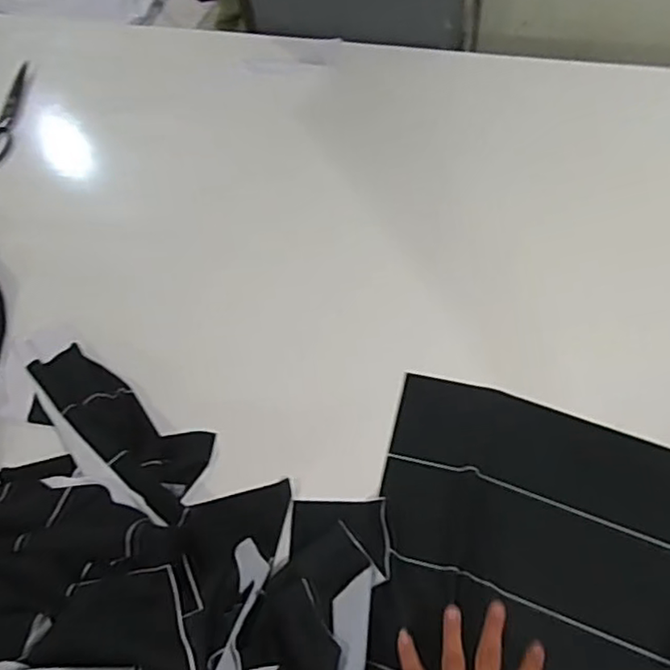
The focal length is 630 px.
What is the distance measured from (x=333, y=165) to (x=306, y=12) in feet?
0.78

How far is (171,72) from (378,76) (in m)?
0.34

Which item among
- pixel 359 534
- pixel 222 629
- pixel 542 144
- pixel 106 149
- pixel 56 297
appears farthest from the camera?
pixel 542 144

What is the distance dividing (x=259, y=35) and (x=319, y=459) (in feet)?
2.46

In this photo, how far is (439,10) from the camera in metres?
0.98

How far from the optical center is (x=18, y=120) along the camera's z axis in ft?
3.28

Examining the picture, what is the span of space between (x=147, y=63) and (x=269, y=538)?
81.4 cm

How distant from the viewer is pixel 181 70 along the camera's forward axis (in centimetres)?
105.0

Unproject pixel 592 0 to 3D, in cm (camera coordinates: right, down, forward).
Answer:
(44.2, -57.4, 110.8)

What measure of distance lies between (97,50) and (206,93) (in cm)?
20.3

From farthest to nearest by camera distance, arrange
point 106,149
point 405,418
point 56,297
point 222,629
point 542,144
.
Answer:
point 542,144 → point 106,149 → point 56,297 → point 405,418 → point 222,629

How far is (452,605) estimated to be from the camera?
55.4cm

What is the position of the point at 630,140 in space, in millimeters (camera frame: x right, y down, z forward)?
(503, -329, 1091)

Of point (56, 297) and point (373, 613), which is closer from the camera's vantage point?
point (373, 613)

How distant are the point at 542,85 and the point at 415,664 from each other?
92.2 cm

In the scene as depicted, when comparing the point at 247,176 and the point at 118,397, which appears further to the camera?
the point at 247,176

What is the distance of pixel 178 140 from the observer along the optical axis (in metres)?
1.03

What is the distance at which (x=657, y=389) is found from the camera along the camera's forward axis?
0.70m

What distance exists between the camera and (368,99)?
1052 millimetres

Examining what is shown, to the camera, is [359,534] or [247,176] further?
[247,176]

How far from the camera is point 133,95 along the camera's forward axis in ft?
3.40

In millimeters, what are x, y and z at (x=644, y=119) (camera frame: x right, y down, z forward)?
(516, -358, 1072)

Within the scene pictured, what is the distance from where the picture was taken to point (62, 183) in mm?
958
